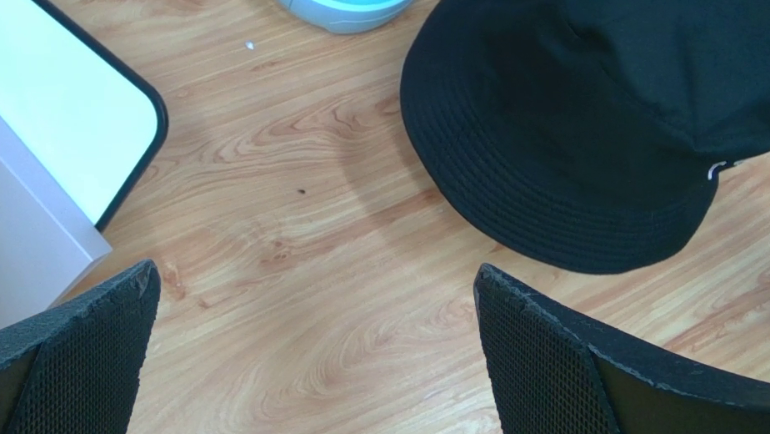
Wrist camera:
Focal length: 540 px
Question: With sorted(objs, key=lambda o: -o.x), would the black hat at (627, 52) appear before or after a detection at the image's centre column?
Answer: before

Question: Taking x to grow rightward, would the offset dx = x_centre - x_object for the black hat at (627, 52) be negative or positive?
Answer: negative

